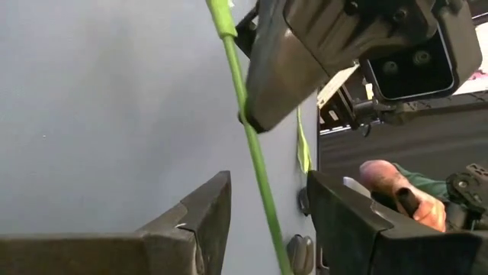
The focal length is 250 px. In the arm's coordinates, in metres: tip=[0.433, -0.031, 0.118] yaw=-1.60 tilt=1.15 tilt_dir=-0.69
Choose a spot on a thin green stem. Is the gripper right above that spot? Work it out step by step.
Thin green stem: at (255, 156)
Where the gripper would land: (130, 210)
Offset right in the picture ≈ -0.014 m (measured parallel to the ground, though from here the point appears right of the landing spot)
Offset up in the picture ≈ 0.009 m
Picture right, in the arm's axes = (cos(yaw), sin(yaw)) = (cos(-1.60), sin(-1.60)) = (-0.029, -1.000)
Picture up, in the arm's axes = (-sin(yaw), cos(yaw)) = (1.000, -0.029)
Move = offset right * picture right + offset up * picture up = -0.014 * (-0.029, -1.000) + 0.009 * (1.000, -0.029) = (0.009, 0.014) m
Goal = tip + move = (0.433, -0.031) + (0.009, 0.014) = (0.442, -0.017) m
Distance to move = sqrt(0.009^2 + 0.014^2) = 0.017 m
Lined up (within 0.02 m)? 0.017 < 0.02, so yes
